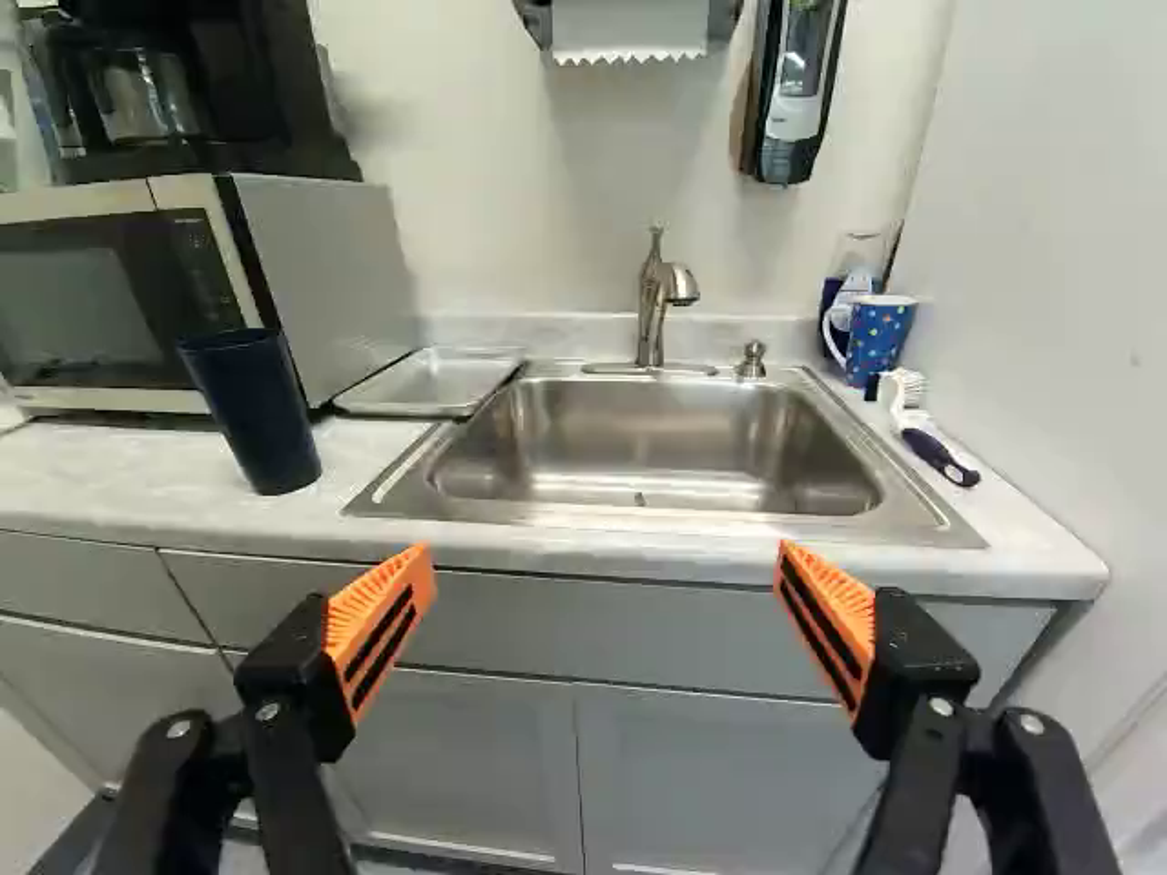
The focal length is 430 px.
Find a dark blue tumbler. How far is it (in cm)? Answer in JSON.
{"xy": [241, 369], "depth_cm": 38.6}
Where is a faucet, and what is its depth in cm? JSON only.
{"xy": [666, 281], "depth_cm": 56.8}
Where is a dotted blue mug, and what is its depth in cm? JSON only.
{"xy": [881, 319], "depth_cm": 63.3}
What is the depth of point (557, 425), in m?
0.793
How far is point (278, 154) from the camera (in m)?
0.530
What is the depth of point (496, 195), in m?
0.769
